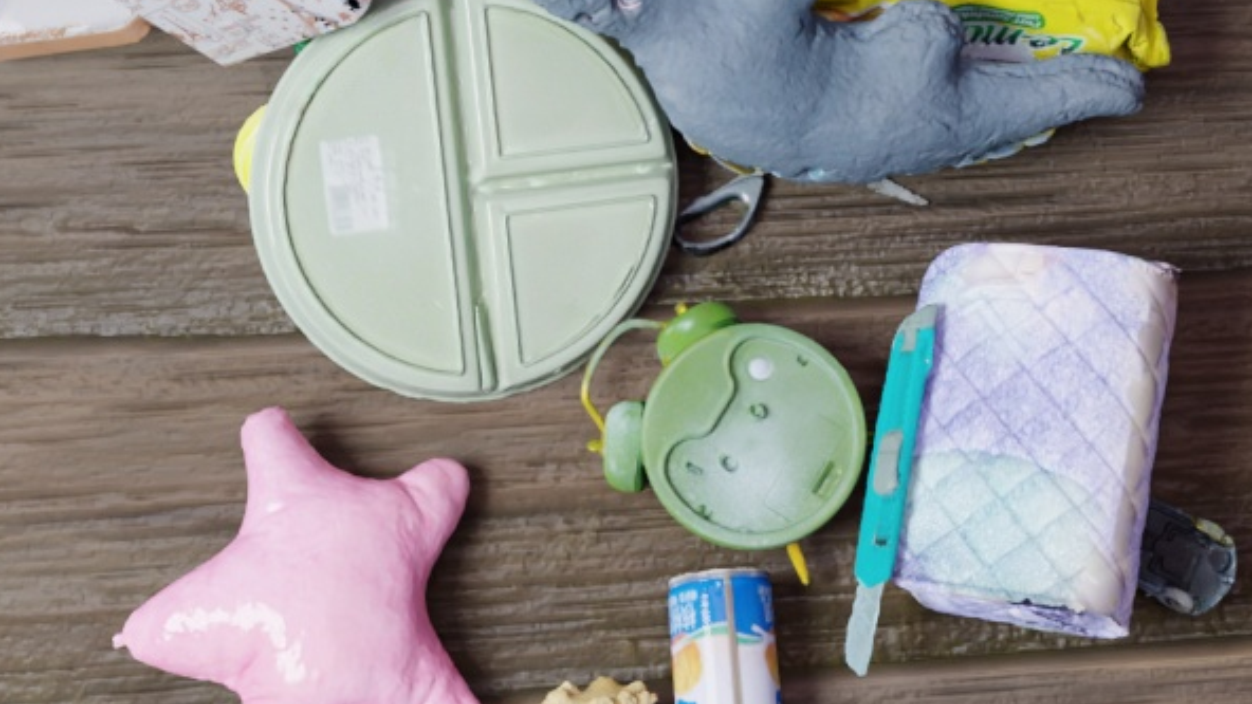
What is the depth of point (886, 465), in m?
0.985
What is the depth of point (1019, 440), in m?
0.977
